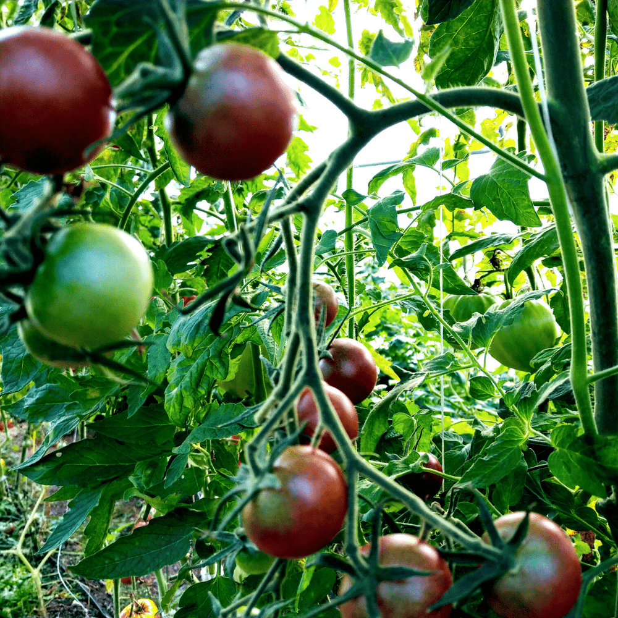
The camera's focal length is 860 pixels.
* **the dark red tomato at <233, 113> grasp width:** 3.1cm
* **closer to viewer the thin stem at <140, 192> vs the dark red tomato at <233, 113>:** the dark red tomato
* **width across the thin stem at <140, 192>:** 0.3cm
* **the unripe green tomato at <90, 286> physical width:** 3.4cm
